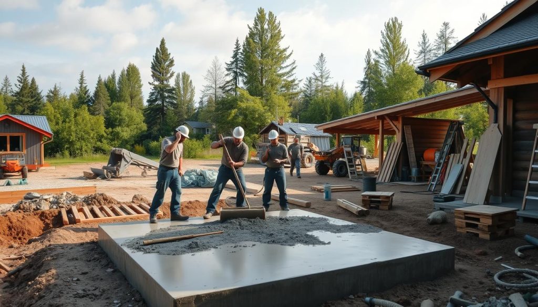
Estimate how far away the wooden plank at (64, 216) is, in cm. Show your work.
Edges: (62, 208), (66, 225)
Real size ≈ 34.6 cm
Size in the image = √((66 - 62)² + (225 - 208)²) = 17 px
Focal length ≈ 390 px
Distance = focal length · real size / size in the image = 390 · 34.6 / 17 = 793.8 cm
